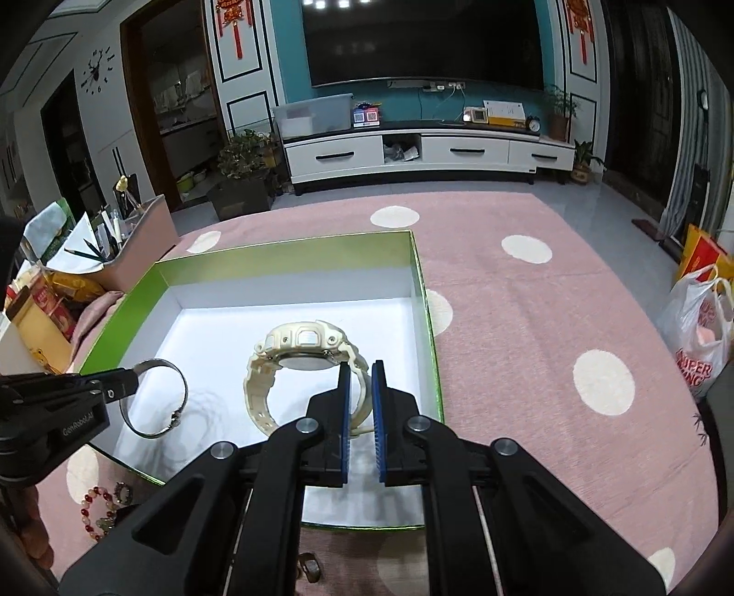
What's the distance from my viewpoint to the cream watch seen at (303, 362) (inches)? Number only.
5.1

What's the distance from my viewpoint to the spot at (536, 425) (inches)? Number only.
6.2

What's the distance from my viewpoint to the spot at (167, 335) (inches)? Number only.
10.3

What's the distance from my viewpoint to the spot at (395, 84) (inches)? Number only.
59.1

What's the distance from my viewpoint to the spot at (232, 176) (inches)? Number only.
65.7

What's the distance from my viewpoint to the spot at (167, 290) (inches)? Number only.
10.5

